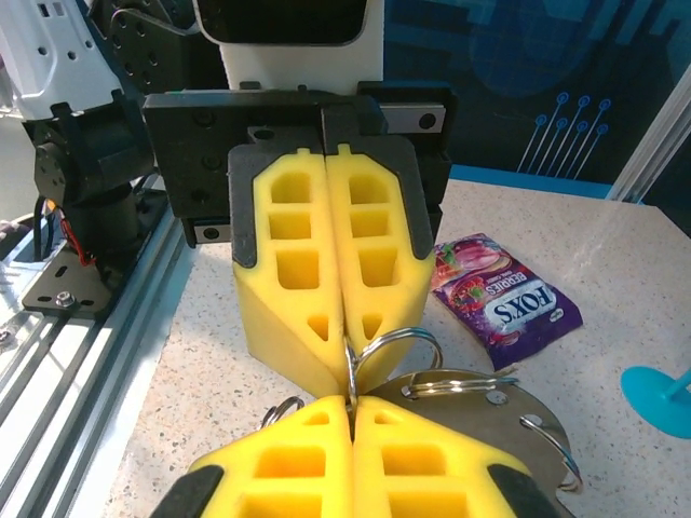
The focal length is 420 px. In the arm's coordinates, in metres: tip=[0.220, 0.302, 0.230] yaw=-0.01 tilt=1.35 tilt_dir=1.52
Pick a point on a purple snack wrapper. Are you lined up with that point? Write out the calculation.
Purple snack wrapper: pixel (503, 301)
Going straight down, the gripper lands: below the picture
Gap right in the picture ≈ 0.186 m
Gap up in the picture ≈ 0.251 m
Picture right, in the arm's axes = (cos(yaw), sin(yaw)) = (cos(-0.01), sin(-0.01)) = (1.000, -0.010)
Picture up, in the arm's axes = (-sin(yaw), cos(yaw)) = (0.010, 1.000)
Move = gap right × picture right + gap up × picture up = 0.186 × (1.000, -0.010) + 0.251 × (0.010, 1.000) = (0.189, 0.249) m
Goal = tip + move = (0.220, 0.302) + (0.189, 0.249) = (0.409, 0.551) m
Distance to move = √(0.189² + 0.249²) = 0.313 m
Lined up (within 0.02 m)? 0.313 ≥ 0.02, so no
